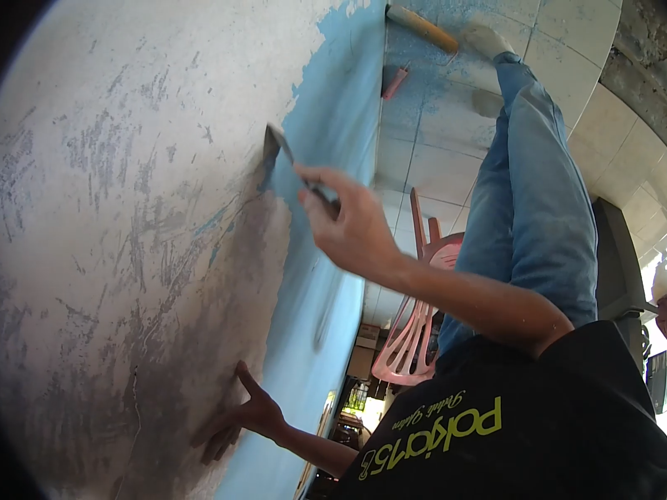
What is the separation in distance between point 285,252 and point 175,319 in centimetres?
23.4

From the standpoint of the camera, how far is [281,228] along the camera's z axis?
0.38 metres

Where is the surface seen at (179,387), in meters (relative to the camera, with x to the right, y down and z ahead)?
(-0.162, 0.138, 0.200)

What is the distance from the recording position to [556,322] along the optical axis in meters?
0.19

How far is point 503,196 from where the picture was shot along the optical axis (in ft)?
1.54

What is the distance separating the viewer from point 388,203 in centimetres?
130.8

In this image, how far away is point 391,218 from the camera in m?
1.41

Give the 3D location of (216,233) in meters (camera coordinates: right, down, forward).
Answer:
(-0.114, -0.016, 0.231)

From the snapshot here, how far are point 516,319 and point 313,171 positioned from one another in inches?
9.98

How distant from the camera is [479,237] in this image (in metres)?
0.46

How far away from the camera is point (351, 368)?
10.537 ft

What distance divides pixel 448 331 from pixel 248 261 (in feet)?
1.14

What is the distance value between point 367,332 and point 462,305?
3261 millimetres

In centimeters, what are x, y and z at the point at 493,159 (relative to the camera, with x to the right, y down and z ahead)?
(43.4, -25.6, 57.5)

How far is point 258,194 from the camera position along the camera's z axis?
29.1 cm

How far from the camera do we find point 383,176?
3.830ft
